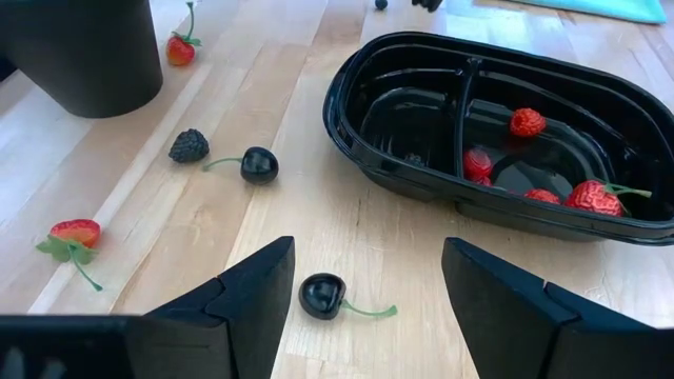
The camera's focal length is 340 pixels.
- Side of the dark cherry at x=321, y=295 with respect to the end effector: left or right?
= left
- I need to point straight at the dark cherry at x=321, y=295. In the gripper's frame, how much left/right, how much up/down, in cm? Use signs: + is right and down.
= -2.0, 5.7
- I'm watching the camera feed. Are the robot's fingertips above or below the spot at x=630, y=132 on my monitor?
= Below.
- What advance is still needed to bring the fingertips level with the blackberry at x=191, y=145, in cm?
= 13.8
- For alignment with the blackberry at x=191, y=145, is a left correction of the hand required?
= Yep.
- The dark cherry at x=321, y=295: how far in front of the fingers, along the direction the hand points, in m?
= 0.054
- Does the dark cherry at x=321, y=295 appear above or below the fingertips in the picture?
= Below.
